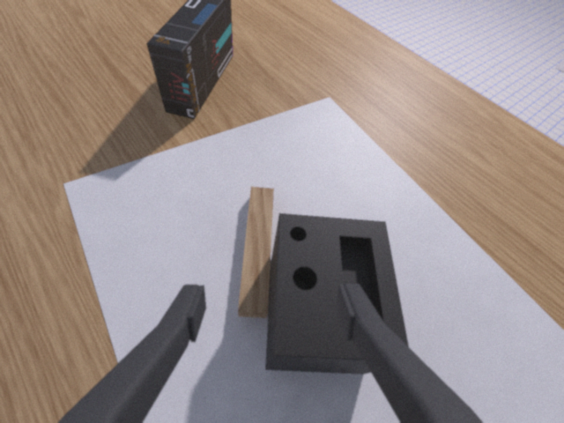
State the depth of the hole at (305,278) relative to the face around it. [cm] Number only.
2
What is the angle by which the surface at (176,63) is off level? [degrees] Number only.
90
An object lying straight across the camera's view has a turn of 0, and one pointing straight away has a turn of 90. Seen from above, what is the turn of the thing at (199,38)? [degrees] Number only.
77
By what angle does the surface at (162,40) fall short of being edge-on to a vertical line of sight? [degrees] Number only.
89
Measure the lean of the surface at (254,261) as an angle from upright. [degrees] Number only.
90
